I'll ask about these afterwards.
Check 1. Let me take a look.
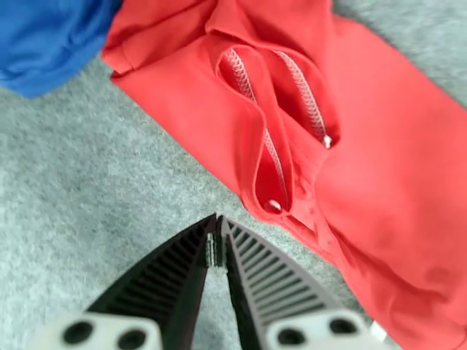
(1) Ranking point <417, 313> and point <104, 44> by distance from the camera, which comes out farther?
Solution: The more distant is point <417, 313>.
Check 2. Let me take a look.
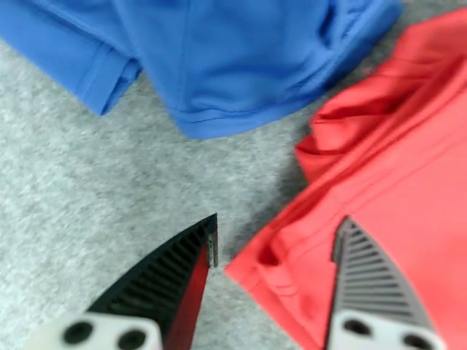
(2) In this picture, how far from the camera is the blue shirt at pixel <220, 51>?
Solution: Estimated at 13.8 cm.
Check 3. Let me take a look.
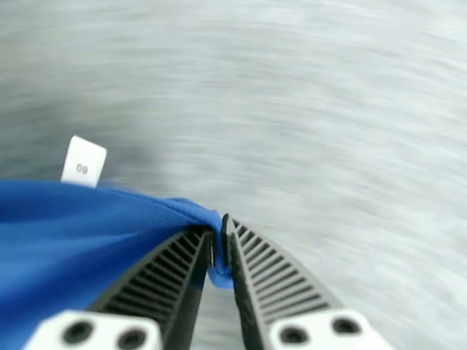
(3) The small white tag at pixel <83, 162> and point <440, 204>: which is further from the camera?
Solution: Looks like point <440, 204>.
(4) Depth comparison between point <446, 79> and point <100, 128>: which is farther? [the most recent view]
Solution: That would be point <446, 79>.
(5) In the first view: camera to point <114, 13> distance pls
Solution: That's 17.3 cm.
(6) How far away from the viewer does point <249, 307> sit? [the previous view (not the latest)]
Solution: 17.4 cm.
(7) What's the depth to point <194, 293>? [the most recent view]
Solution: The depth is 10.3 cm.
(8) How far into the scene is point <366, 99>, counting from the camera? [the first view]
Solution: Roughly 19.3 cm.
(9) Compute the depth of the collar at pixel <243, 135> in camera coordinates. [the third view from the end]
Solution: Estimated at 18.4 cm.
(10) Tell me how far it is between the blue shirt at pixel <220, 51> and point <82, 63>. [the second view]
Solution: Best guess: 6.0 cm.
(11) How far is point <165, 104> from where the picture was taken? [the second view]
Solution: Estimated at 14.4 cm.
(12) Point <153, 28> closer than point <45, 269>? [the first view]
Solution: Yep
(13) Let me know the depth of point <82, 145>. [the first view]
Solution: Close to 20.4 cm.
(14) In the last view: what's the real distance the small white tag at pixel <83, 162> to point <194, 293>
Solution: Around 8.0 cm.
